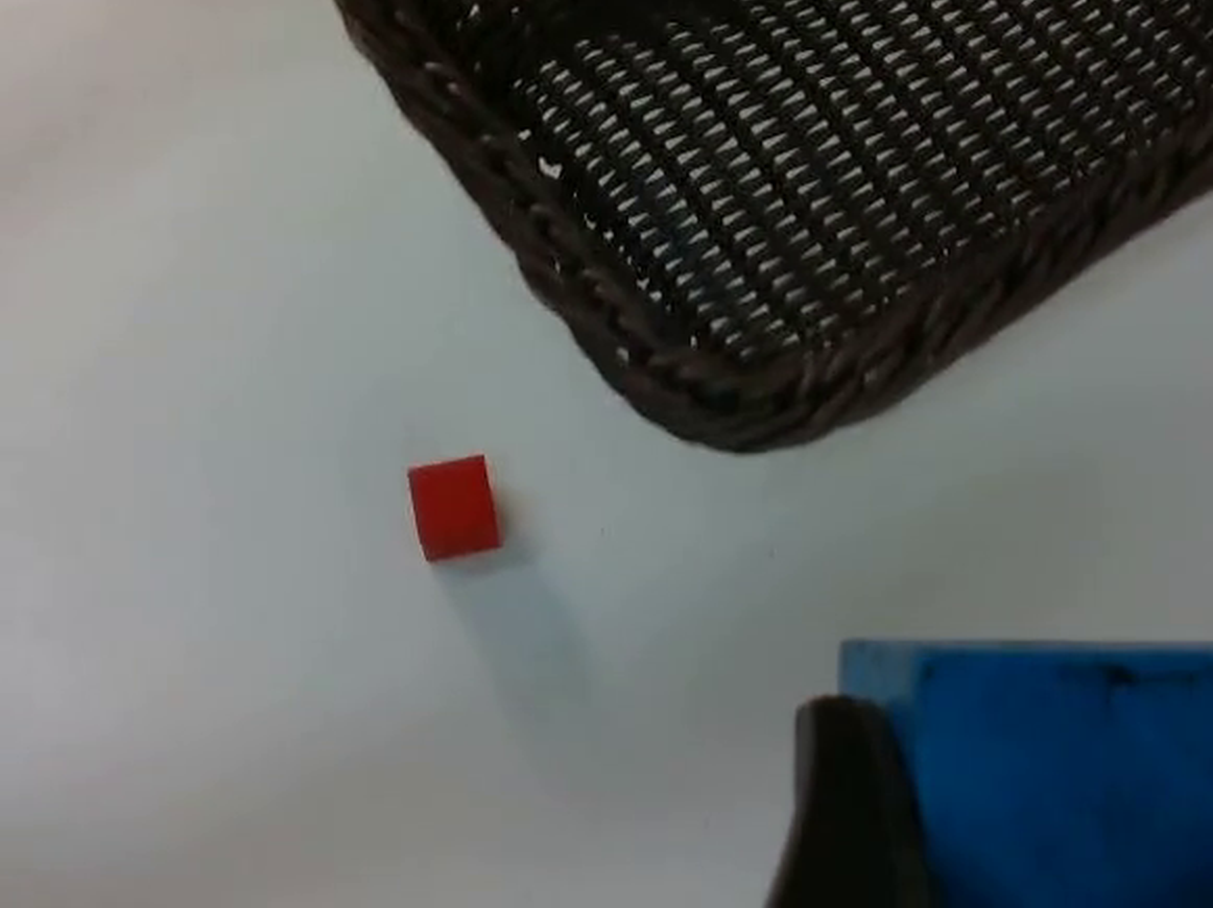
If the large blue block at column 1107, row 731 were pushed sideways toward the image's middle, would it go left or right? Left
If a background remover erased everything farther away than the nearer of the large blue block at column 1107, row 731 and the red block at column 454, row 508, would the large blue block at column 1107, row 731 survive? Yes
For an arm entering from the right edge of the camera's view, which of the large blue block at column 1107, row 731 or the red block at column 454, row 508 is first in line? The large blue block
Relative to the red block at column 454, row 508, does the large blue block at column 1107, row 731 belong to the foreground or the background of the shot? The foreground
